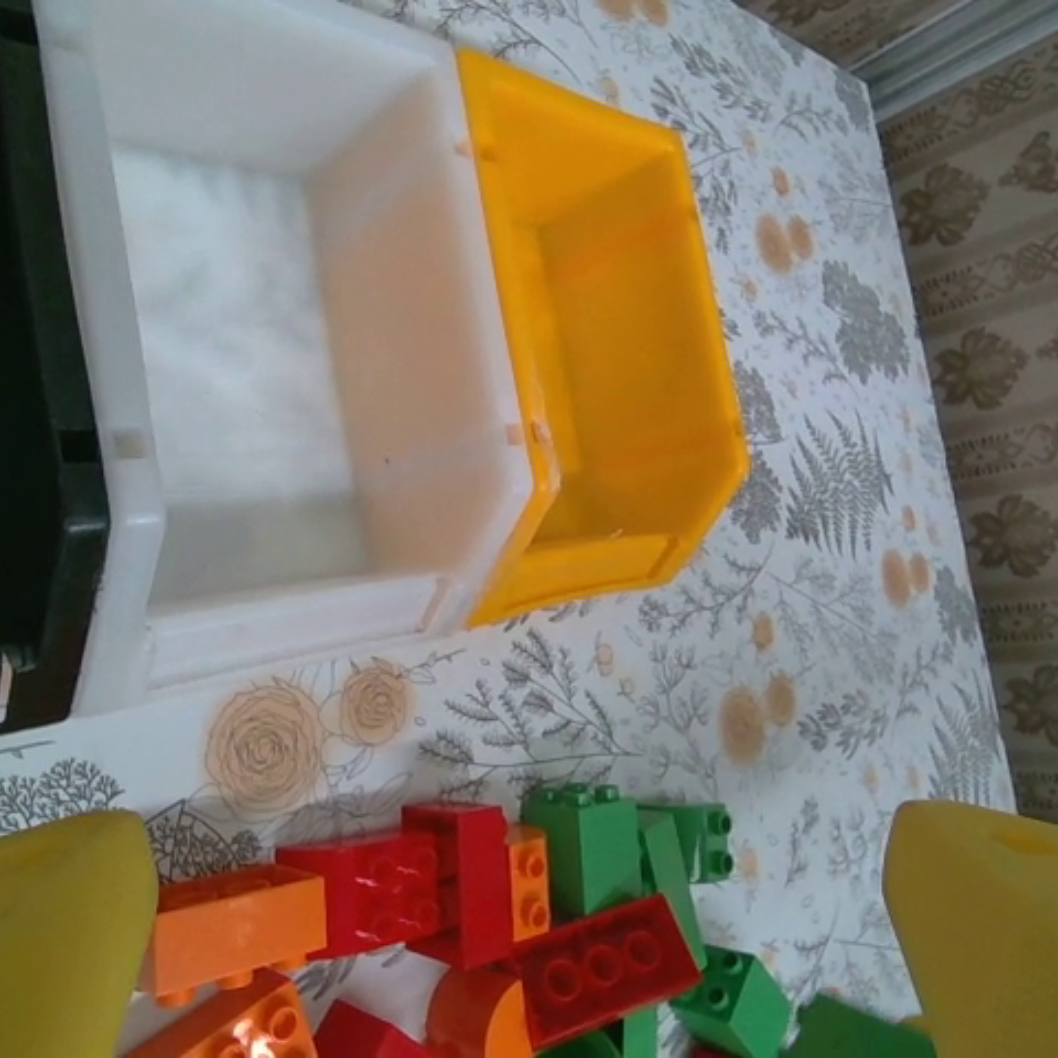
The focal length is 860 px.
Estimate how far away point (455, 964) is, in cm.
27.0
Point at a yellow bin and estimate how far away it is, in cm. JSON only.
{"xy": [635, 439], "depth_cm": 36.5}
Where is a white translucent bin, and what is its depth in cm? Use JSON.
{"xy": [316, 463], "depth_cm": 29.7}
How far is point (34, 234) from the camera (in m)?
0.175
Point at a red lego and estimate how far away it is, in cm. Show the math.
Location: (474, 860)
Edge pixels: (453, 804), (462, 967)
Size in pixels = sqrt((462 - 453)**2 + (967 - 804)**2) = 163 px
Real size ~ 5.0 cm
Depth = focal length * real size / size in pixels = 860 * 5.0 / 163 = 26.4 cm
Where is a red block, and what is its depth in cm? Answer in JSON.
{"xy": [616, 959], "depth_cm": 29.5}
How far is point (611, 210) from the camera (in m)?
0.358
